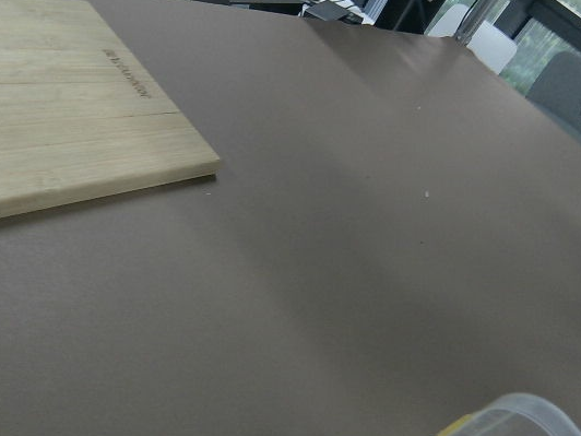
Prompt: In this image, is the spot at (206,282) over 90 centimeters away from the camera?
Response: no

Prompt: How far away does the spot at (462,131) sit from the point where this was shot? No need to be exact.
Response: 64 centimeters

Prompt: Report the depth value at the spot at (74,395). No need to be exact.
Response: 29 centimeters

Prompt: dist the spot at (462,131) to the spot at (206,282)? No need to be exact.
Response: 42 centimeters

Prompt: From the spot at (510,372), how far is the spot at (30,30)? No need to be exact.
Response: 49 centimeters

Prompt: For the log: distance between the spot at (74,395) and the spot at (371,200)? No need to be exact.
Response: 30 centimeters

